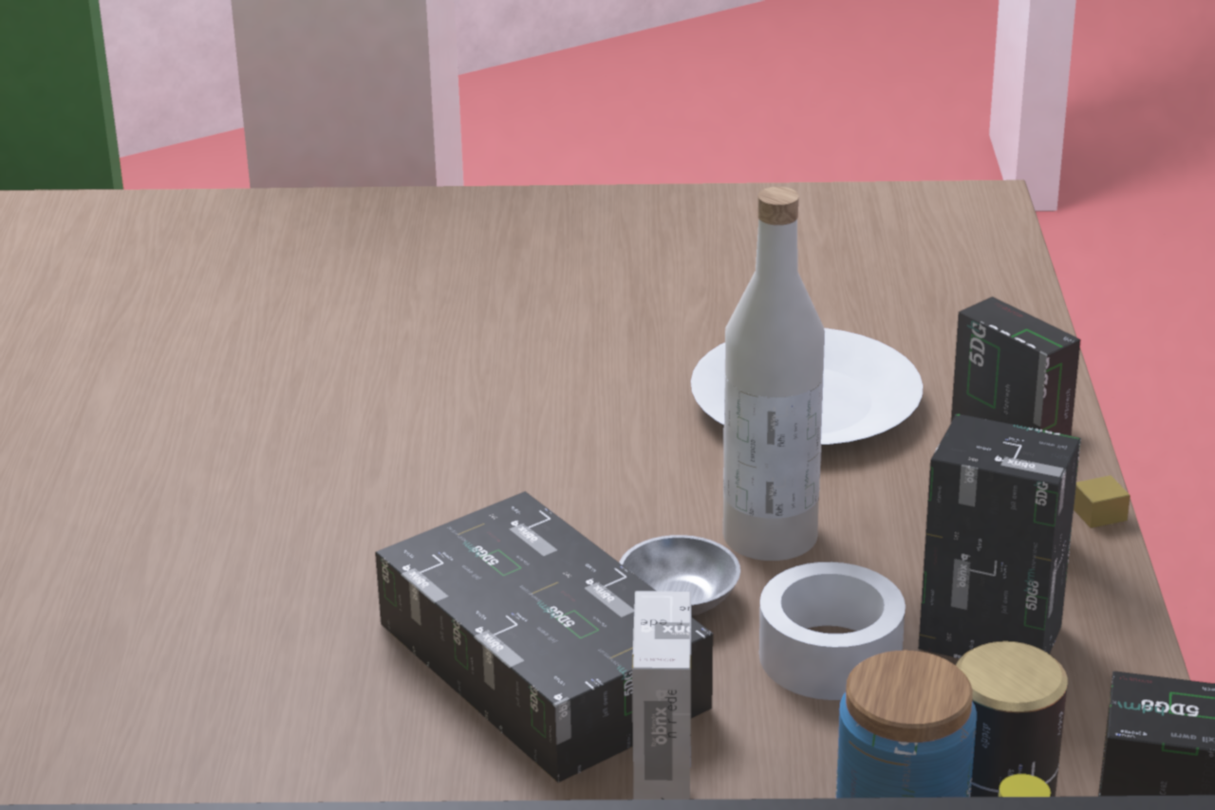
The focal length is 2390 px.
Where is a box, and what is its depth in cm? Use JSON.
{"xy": [662, 695], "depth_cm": 150.3}
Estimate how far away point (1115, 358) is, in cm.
354.2
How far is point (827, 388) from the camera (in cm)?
210.5
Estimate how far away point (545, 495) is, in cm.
197.2
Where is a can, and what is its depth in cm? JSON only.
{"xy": [1015, 714], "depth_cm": 155.1}
